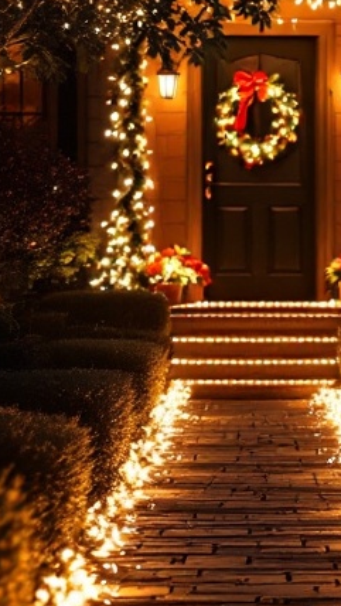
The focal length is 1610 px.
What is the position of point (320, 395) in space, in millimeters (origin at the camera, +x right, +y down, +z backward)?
(1421, 877, -15244)

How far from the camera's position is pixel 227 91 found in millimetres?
18186

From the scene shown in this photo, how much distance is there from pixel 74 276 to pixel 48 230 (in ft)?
2.54

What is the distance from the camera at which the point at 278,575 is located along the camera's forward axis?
7.57 metres

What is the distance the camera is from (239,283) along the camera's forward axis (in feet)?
59.3

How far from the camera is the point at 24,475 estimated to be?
19.2 feet

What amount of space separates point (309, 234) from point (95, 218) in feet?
7.83

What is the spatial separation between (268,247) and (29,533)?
1318cm

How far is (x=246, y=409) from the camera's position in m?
14.7

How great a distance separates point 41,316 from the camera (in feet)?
46.8

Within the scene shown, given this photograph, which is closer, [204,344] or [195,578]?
[195,578]

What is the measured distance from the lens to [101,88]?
17976 millimetres

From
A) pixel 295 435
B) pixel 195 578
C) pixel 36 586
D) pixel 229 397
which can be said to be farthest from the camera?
pixel 229 397

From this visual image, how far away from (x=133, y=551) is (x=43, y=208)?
8.65m

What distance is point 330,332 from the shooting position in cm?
1646

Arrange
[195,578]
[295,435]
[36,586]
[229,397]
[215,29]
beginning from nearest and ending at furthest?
[36,586] < [195,578] < [215,29] < [295,435] < [229,397]

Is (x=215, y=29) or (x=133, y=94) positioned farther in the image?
(x=133, y=94)

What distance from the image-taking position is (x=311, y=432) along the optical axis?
12971 mm

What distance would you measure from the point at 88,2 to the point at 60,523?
22.4ft

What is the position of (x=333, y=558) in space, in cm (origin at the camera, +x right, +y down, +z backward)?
(81, 128, -799)

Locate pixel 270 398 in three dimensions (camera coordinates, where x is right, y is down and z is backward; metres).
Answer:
(0.97, 0.93, -15.63)

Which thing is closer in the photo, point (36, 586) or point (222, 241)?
point (36, 586)

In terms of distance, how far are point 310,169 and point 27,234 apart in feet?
11.6
